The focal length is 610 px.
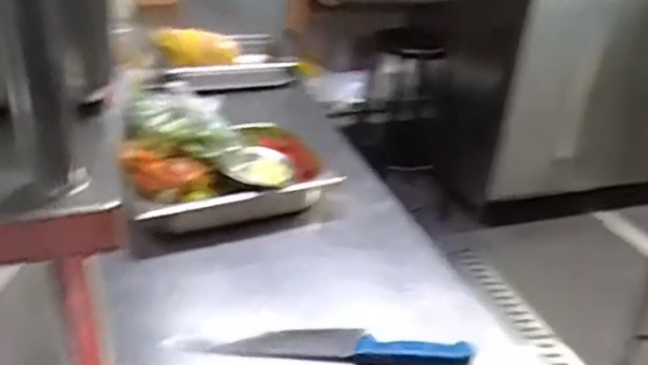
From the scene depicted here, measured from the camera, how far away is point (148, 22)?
234.1 cm

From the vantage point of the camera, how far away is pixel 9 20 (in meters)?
0.381

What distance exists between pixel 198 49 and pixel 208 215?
72.6cm

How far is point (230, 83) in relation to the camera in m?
1.437

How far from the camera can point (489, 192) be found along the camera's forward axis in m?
2.529

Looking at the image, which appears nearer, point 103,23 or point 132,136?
point 103,23

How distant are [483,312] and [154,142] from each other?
1.301 m

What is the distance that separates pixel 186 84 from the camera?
1.447m

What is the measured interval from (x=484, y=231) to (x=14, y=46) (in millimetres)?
2303

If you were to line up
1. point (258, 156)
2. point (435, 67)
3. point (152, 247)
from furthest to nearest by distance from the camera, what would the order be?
1. point (435, 67)
2. point (258, 156)
3. point (152, 247)

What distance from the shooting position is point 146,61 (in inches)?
56.28

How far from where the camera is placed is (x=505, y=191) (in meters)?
2.544

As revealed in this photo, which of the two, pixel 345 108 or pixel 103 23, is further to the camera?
pixel 345 108

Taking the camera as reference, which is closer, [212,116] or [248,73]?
[212,116]

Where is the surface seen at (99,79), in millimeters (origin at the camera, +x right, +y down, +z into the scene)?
(-209, -96, 567)

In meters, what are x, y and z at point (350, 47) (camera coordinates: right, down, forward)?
(0.111, -0.561, 2.523)

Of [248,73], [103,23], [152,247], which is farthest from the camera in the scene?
[248,73]

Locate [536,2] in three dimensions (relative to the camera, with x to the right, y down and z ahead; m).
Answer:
(0.714, -0.606, 2.044)

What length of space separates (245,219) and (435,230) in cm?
152.3

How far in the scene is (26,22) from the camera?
388mm

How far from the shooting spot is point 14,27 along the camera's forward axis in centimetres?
38.5

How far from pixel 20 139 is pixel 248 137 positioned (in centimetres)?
69.1

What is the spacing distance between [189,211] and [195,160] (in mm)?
86
